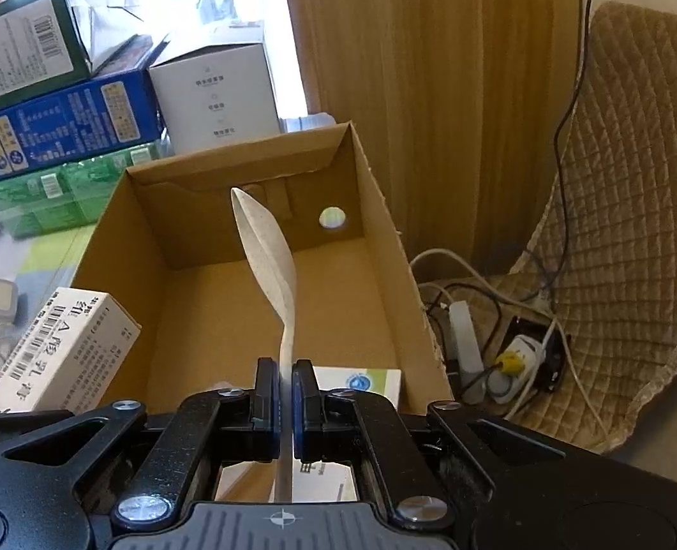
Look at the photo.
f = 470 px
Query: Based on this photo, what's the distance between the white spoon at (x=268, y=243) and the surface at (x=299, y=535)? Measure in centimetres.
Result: 10.4 centimeters.
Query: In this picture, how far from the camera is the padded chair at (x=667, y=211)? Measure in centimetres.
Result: 50.5 centimeters.
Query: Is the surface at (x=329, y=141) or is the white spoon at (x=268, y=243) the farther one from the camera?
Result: The surface at (x=329, y=141).
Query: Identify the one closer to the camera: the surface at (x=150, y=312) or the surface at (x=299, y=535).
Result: The surface at (x=299, y=535).
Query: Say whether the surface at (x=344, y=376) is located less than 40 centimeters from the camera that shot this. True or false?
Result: True.
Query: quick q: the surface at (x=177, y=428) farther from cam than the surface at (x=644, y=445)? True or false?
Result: False.
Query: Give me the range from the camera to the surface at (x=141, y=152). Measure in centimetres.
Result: 50.4 centimeters.
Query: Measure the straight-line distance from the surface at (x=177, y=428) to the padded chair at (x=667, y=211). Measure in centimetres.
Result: 63.0 centimeters.
